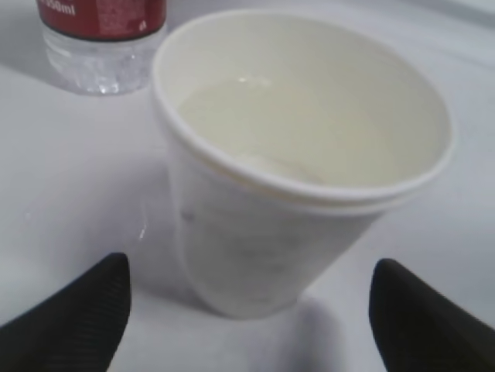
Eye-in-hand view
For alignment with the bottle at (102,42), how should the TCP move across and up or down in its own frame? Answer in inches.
3 in to the left, 3 in up.
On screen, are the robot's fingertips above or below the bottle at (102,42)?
Below.
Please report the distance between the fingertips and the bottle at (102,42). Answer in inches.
6 in.
